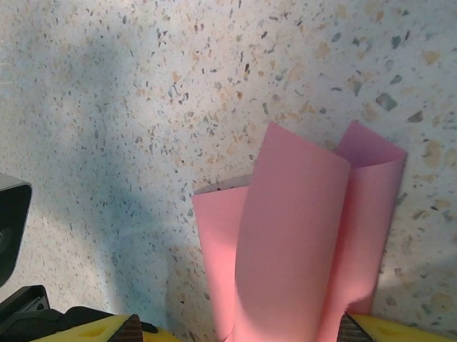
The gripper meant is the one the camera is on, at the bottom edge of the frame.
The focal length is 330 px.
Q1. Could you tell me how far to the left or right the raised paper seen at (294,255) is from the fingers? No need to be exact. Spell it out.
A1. right by thirteen millimetres

